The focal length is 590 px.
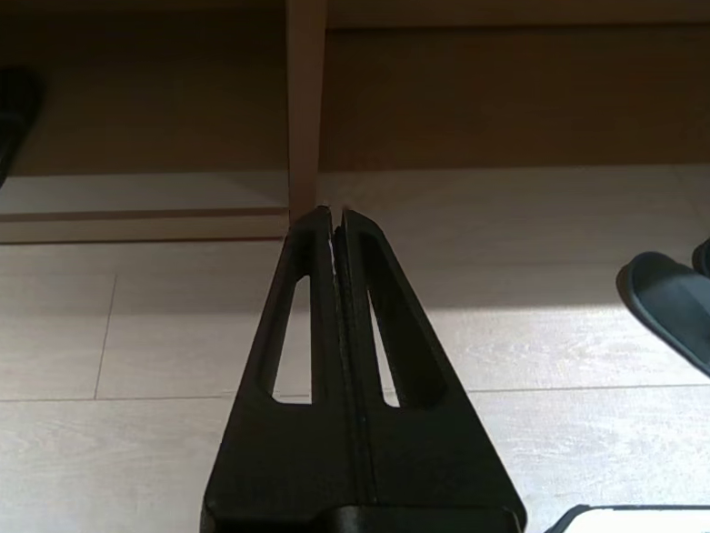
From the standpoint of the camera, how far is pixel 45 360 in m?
0.754

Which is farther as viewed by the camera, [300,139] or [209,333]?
[209,333]

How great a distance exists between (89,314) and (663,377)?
0.780 meters

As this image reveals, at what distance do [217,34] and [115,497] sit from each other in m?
0.796

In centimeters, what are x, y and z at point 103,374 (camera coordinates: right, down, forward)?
(-33.4, 14.3, 75.4)

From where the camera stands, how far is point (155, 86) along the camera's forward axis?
0.965 m

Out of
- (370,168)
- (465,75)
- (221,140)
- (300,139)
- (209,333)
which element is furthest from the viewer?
(465,75)

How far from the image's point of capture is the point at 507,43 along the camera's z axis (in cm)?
121.8

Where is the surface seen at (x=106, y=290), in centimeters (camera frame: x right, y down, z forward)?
(-36.0, 3.5, 82.4)

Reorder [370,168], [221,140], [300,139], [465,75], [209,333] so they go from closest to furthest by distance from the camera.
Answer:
[300,139], [209,333], [221,140], [370,168], [465,75]

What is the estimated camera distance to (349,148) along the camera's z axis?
1.021 meters

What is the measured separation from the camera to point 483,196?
984 mm

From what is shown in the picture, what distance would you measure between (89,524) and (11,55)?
814mm

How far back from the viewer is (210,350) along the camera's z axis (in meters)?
0.788

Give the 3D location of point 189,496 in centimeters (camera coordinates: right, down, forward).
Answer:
(-19.5, 26.9, 68.1)

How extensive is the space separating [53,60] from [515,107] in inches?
32.89

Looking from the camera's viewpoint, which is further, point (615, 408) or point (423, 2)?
point (423, 2)

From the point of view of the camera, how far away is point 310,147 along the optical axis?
753mm

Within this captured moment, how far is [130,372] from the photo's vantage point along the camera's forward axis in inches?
29.90

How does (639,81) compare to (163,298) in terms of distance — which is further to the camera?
(639,81)

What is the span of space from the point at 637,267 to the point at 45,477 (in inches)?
33.02

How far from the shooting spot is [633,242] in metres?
0.958

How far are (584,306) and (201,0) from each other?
84.6 centimetres
